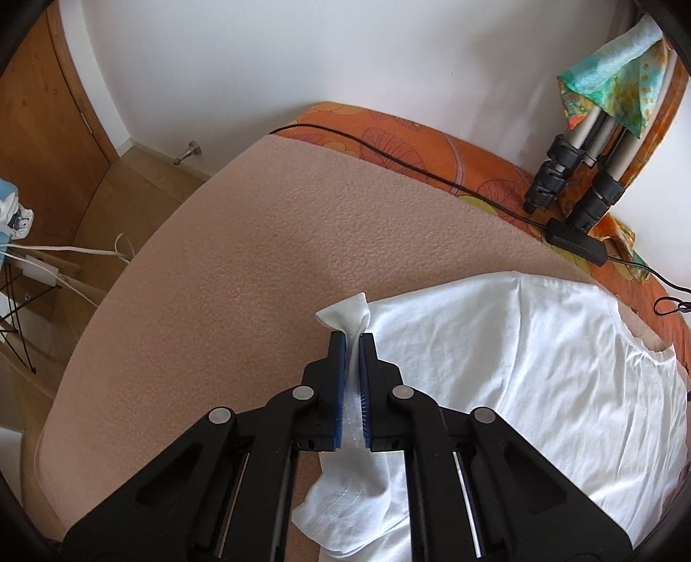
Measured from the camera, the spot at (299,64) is 25.2 centimetres away.
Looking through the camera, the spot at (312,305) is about 15.2 centimetres away.
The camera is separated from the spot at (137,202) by 67.2 centimetres.
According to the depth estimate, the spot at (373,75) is 22.7 centimetres from the camera.
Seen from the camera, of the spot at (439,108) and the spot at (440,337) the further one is the spot at (439,108).
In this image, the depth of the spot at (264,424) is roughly 6.3 centimetres.
